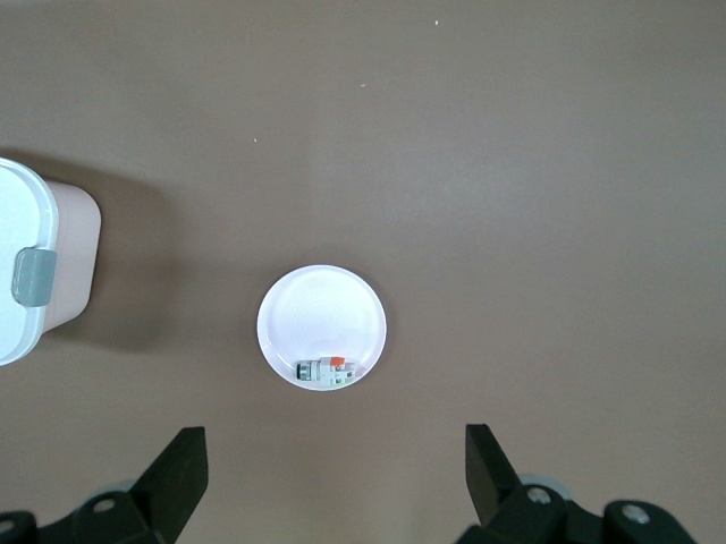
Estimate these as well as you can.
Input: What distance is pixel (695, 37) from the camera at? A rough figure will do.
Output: About 23in
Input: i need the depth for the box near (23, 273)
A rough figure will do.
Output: About 19in
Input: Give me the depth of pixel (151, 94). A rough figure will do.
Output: About 24in
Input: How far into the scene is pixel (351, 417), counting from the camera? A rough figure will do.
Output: About 26in
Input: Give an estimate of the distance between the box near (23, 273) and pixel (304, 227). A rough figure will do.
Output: About 13in
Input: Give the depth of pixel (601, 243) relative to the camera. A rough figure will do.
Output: About 25in
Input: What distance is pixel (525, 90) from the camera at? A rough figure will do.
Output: About 24in
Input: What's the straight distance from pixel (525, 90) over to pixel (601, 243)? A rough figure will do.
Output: About 9in
